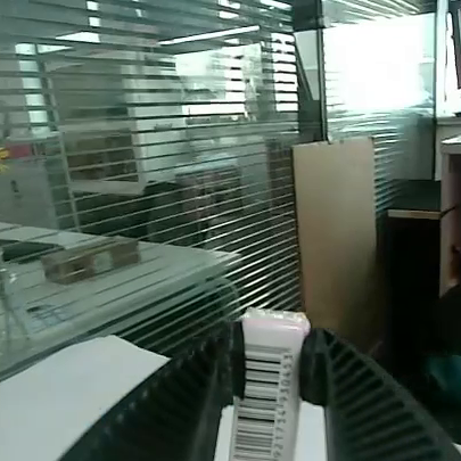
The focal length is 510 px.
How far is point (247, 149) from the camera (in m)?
1.027
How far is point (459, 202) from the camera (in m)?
1.170
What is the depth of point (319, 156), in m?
1.174
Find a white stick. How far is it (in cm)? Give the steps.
Location: (262, 428)
Endpoints: (232, 422), (297, 428)
Span in pixels = √((297 − 232)² + (428 − 422)²) = 65 px
Actual span ≈ 1.7 cm
Distance from the camera = focal length × actual span / span in pixels = 510 × 1.7 / 65 = 13.3 cm
